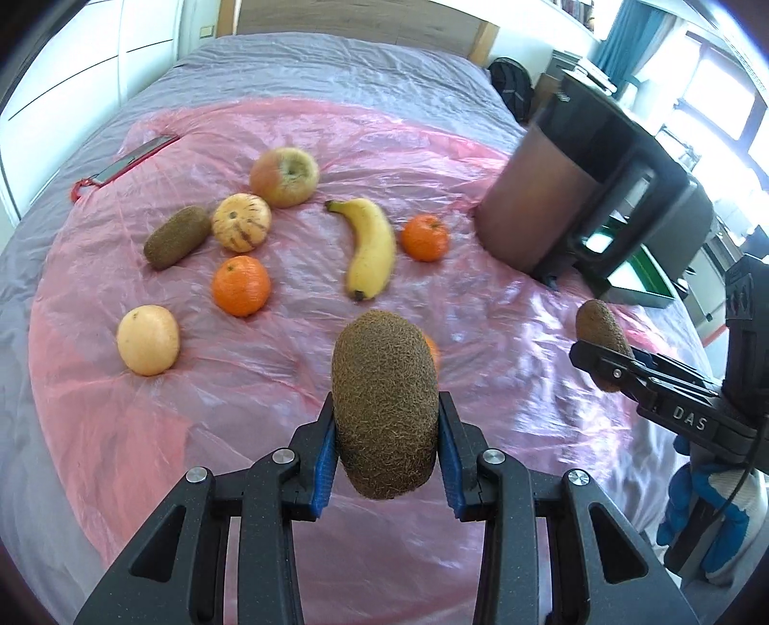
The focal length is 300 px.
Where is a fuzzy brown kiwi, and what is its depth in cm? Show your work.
Position in the image: (383, 369)
Opposite edges: (334, 408), (437, 399)
Size in the image = sqrt((437 - 334)**2 + (408 - 399)**2) = 103 px
Actual size ~ 3.6 cm
Depth = focal length * actual size / size in the image = 300 * 3.6 / 103 = 10.5 cm
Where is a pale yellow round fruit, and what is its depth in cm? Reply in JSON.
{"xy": [241, 222], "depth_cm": 21.7}
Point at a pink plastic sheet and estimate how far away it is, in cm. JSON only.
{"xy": [399, 163], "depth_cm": 34.5}
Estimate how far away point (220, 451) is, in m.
0.140
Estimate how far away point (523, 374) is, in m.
0.223
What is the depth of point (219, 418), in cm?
15.0
